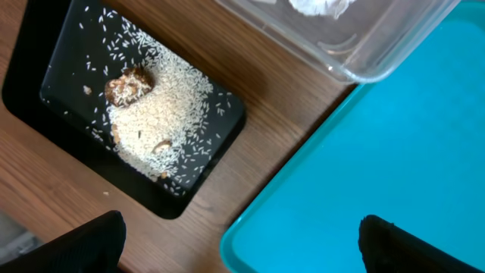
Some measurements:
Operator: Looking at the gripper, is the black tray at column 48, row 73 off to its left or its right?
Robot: left
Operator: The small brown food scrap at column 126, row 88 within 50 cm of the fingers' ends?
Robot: yes
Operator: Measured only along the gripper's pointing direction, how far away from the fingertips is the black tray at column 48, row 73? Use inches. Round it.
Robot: ~10 in
